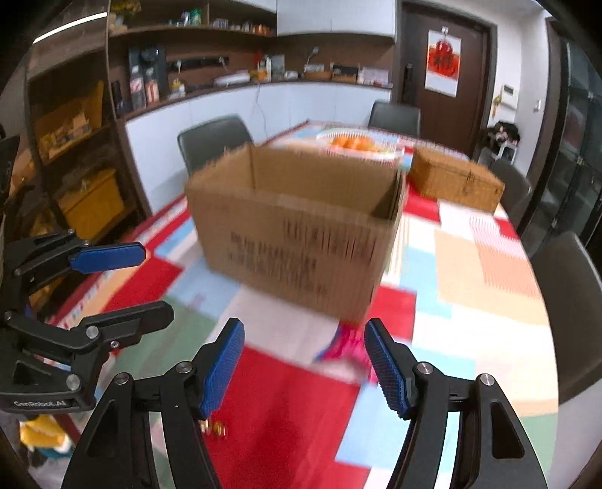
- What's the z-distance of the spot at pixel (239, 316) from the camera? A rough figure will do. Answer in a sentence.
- The spot at pixel (239, 316) is at a depth of 0.28 metres.
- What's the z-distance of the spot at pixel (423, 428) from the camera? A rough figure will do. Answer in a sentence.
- The spot at pixel (423, 428) is at a depth of 0.05 metres.
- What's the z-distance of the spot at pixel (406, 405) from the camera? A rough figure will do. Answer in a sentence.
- The spot at pixel (406, 405) is at a depth of 0.06 metres.
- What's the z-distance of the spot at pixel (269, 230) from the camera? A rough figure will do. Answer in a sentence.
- The spot at pixel (269, 230) is at a depth of 0.22 metres.
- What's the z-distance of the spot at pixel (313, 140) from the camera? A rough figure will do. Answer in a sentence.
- The spot at pixel (313, 140) is at a depth of 0.82 metres.
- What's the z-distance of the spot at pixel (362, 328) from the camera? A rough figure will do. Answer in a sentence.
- The spot at pixel (362, 328) is at a depth of 0.27 metres.
